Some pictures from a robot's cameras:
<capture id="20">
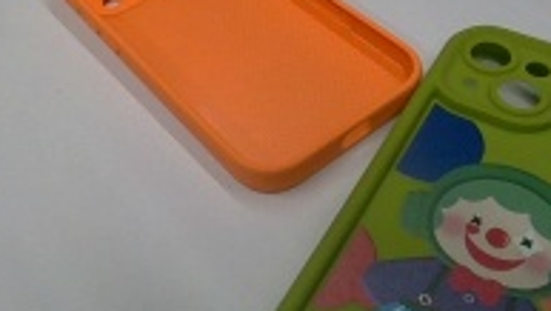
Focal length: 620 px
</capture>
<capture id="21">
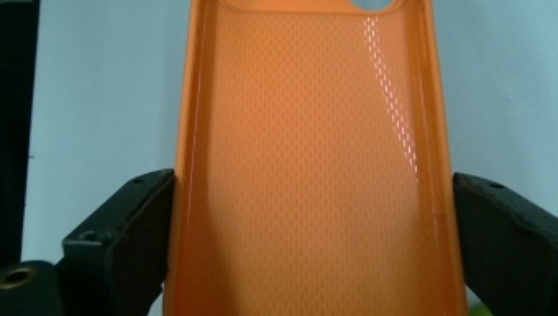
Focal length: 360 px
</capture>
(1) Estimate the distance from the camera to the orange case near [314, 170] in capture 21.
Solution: 94 millimeters
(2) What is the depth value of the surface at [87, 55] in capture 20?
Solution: 233 millimeters
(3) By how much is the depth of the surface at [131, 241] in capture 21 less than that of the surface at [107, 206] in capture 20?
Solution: 124 millimeters
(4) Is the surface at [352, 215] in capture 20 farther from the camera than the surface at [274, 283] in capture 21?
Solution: Yes
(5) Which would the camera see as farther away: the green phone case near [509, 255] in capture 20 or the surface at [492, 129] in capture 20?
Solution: The surface at [492, 129] in capture 20
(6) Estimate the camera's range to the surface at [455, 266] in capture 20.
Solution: 165 millimeters
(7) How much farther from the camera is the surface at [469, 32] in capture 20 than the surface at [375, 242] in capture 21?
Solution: 127 millimeters
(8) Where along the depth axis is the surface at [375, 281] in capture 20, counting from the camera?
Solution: 163 millimeters
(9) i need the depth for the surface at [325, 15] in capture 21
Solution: 106 millimeters
